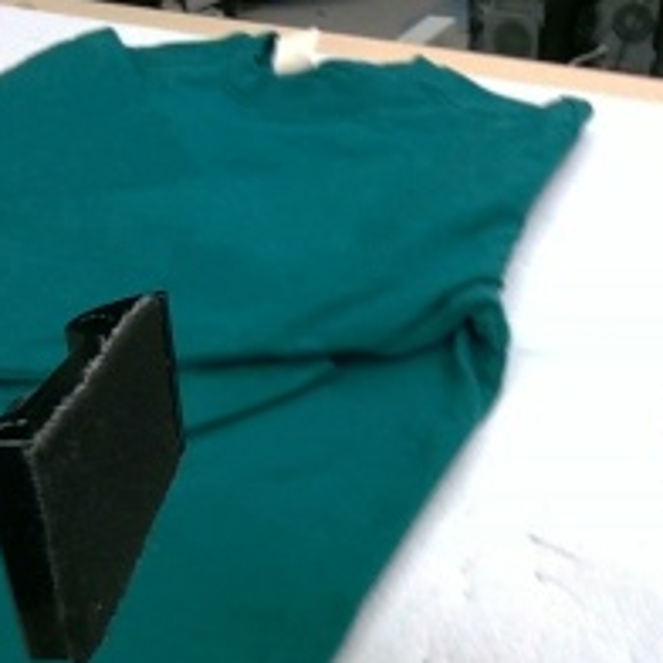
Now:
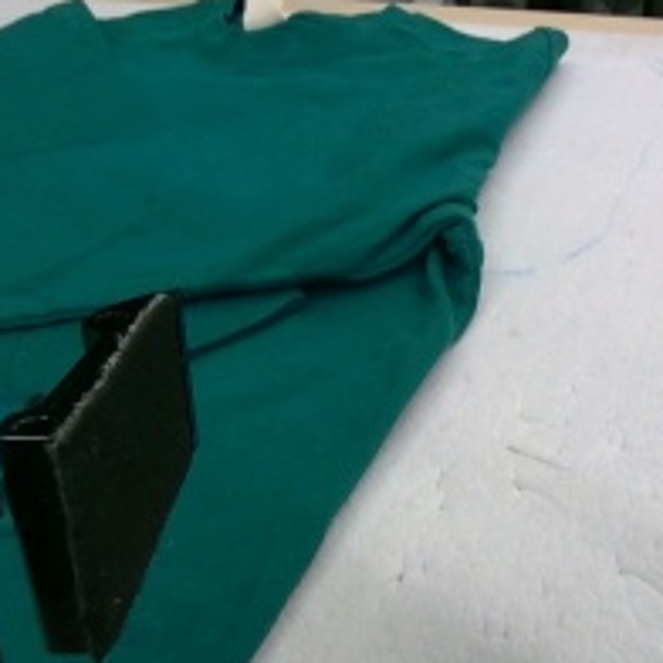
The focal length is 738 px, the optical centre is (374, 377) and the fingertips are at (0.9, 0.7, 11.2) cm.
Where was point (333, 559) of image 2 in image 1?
[362, 643]
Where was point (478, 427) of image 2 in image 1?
[502, 514]
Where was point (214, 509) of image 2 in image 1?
[249, 584]
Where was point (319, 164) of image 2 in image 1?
[349, 226]
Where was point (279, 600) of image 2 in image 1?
out of view
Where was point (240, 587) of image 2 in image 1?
out of view
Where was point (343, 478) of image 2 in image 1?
[371, 558]
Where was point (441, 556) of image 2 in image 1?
[465, 646]
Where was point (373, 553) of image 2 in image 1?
[401, 639]
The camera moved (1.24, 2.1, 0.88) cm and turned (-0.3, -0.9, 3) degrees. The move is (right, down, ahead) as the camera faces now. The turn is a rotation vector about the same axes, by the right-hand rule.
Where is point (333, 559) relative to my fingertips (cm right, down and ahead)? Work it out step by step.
Match in image 1: (362, 643)
Lens distortion: small
With the camera's turn undone = (362, 643) rotated by (0.3, 0.9, -3) degrees = (387, 639)
Parallax in y = 639 - 559 = 80 px
Pixels from centre = 639 - 377 = 262 px
Depth = (focal length · move down - pixels from centre · move ahead) / parallax = (738 · 2.1 - 262 · 0.88) / 80 = (1549.8 - 230.56) / 80 = 1319.24 / 80 = 16.5 cm
Right of the camera = (x - centre x) · depth / focal length = (333 - 374) · 16.5 / 738 = -0.9 cm
Down from the camera = (y - centre y) · depth / focal length = (559 - 377) · 16.5 / 738 = 4.1 cm
Offset = (right, down, depth) - fingertips = (-0.9, 4.1, 16.5) - (0.9, 0.7, 11.2) = (-1.8, 3.4, 5.3) cm
Would closing now pinch that exact spot? no
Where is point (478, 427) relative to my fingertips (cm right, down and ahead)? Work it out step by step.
Match in image 1: (502, 514)
Lens distortion: small
With the camera's turn undone = (502, 514) rotated by (0.3, 0.9, -3) degrees = (521, 503)
Parallax in y = 503 - 427 = 76 px
Pixels from centre = 503 - 377 = 126 px
Depth = (focal length · move down - pixels from centre · move ahead) / parallax = (738 · 2.1 - 126 · 0.88) / 76 = (1549.8 - 110.88) / 76 = 1438.92 / 76 = 18.9 cm
Right of the camera = (x - centre x) · depth / focal length = (478 - 374) · 18.9 / 738 = 2.7 cm
Down from the camera = (y - centre y) · depth / focal length = (427 - 377) · 18.9 / 738 = 1.3 cm
Offset = (right, down, depth) - fingertips = (2.7, 1.3, 18.9) - (0.9, 0.7, 11.2) = (1.8, 0.6, 7.7) cm
Would closing now pinch that exact spot? no
